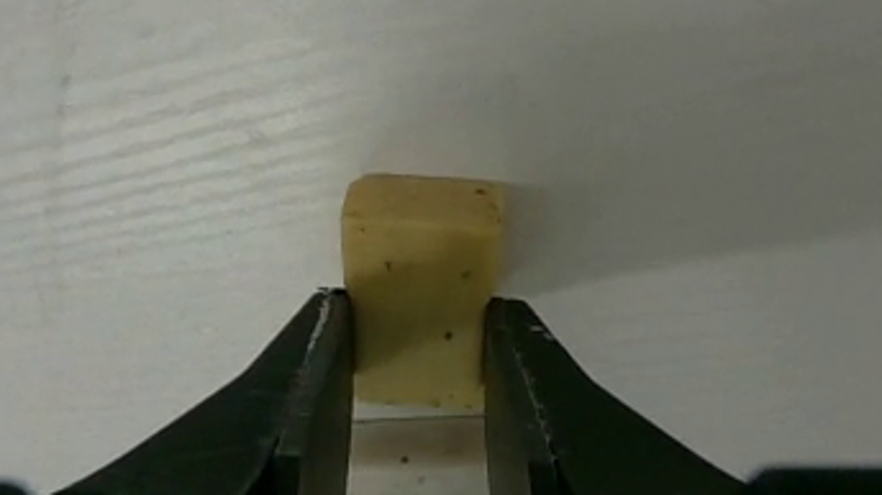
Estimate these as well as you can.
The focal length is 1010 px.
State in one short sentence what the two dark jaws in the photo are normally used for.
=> They are used for gripping and holding objects.
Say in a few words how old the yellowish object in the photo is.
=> Can't tell from the photo.
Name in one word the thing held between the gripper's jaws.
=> Block
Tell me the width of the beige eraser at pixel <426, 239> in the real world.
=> 2.0 centimeters
